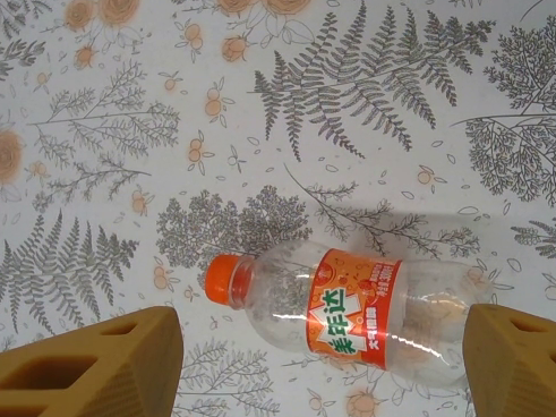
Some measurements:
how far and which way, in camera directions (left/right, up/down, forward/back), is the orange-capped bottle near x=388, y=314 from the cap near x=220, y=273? 9.2 cm to the right, 0.8 cm down, 4.9 cm back
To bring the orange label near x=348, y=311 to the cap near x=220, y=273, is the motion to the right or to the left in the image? left
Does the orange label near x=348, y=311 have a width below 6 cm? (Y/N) Y
